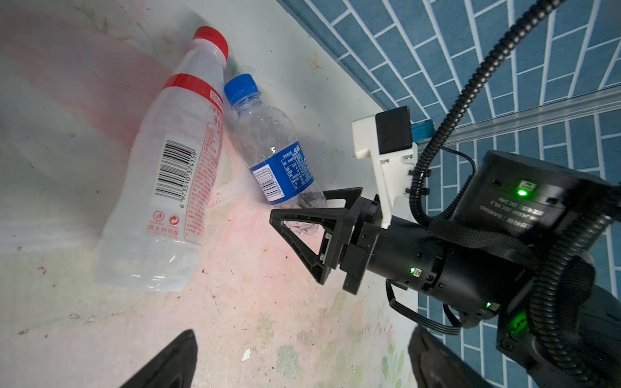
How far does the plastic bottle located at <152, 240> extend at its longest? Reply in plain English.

About 0.201 metres, I think.

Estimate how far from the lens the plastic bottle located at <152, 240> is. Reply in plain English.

Close to 0.127 metres.

